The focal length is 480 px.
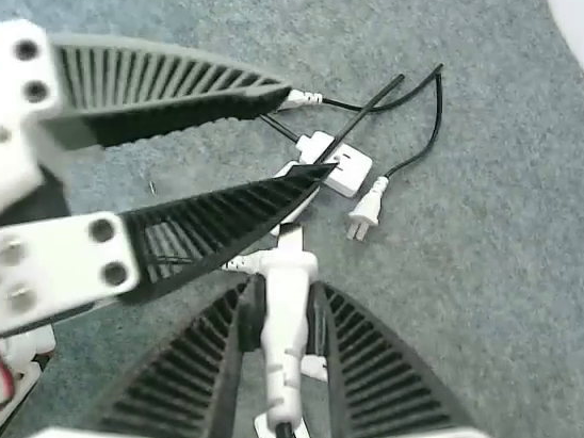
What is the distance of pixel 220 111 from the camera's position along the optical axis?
5.77 inches

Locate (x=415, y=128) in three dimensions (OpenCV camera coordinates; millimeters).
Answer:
(107, -79, 413)

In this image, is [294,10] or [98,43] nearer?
[98,43]

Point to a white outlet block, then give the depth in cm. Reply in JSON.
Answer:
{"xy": [350, 175], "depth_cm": 36.1}

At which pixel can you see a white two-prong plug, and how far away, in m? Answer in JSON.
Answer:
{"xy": [287, 323], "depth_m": 0.120}

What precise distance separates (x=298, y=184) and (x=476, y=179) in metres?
0.32

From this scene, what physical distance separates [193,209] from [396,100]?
320 millimetres

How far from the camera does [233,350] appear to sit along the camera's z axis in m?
0.11

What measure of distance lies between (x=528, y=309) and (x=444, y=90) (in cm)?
20.5

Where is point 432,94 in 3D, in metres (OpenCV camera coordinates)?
(0.127, -0.113, 0.428)

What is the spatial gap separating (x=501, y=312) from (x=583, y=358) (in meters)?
0.08

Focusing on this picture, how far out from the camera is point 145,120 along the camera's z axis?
0.14m

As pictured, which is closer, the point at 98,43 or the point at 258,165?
the point at 98,43

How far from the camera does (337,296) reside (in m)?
0.13

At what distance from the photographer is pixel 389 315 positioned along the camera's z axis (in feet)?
1.17

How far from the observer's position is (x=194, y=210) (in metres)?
0.13

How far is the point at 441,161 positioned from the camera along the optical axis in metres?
0.41

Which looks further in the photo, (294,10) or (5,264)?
(294,10)

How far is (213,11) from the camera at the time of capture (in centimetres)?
40.2
